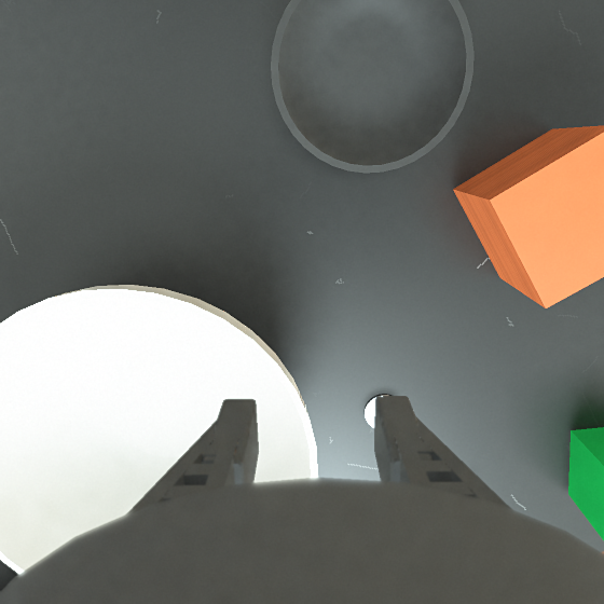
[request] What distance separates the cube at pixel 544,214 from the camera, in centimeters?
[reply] The depth of the cube at pixel 544,214 is 19.3 cm.
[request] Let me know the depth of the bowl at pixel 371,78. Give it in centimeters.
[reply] The z-distance from the camera to the bowl at pixel 371,78 is 22.2 cm.
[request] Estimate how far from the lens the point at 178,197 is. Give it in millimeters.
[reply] The camera is separated from the point at 178,197 by 241 mm.
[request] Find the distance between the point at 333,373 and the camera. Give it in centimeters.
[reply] Relative to the camera, the point at 333,373 sits at a depth of 26.6 cm.
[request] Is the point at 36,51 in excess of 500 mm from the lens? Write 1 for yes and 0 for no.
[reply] 0
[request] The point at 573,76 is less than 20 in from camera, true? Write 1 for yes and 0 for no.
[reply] 1
